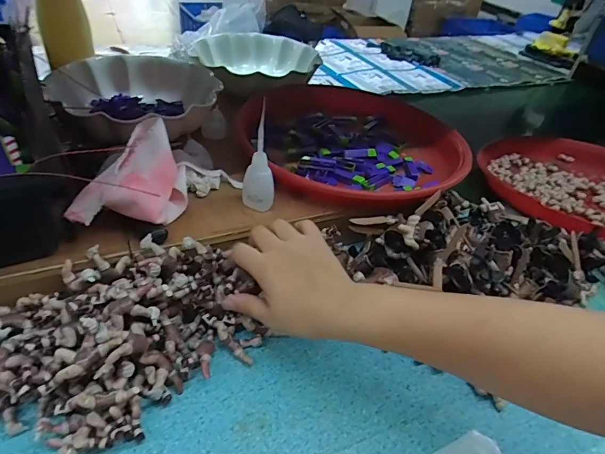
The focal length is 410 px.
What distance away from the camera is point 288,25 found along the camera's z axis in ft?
2.937

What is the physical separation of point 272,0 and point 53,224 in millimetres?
2511

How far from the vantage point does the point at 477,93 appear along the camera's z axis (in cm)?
98.8

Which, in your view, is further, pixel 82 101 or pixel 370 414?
pixel 82 101

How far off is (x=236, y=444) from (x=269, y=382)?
0.193 ft

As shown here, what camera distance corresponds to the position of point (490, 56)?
1.189m

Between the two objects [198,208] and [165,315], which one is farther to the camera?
[198,208]

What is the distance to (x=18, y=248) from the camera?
0.355 m

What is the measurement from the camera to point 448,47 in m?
1.191

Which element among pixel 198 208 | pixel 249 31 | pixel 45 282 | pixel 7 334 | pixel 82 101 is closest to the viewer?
pixel 7 334

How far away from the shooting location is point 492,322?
0.279m

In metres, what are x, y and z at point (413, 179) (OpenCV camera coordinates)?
(0.138, -0.060, 0.516)

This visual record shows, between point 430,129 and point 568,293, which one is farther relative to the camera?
point 430,129

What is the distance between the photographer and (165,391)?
13.15 inches

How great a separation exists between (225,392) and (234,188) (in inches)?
8.90

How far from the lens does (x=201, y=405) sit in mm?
342

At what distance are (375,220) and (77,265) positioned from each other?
0.986ft

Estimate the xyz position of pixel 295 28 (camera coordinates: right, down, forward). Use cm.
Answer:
(-1.7, -43.7, 90.0)

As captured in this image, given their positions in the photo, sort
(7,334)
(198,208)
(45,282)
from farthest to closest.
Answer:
(198,208) > (45,282) > (7,334)

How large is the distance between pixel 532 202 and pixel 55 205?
23.64 inches

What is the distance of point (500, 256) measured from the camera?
1.453ft

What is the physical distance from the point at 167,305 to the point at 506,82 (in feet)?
3.351

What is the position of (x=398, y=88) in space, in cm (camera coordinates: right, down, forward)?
(21.3, -30.9, 91.6)
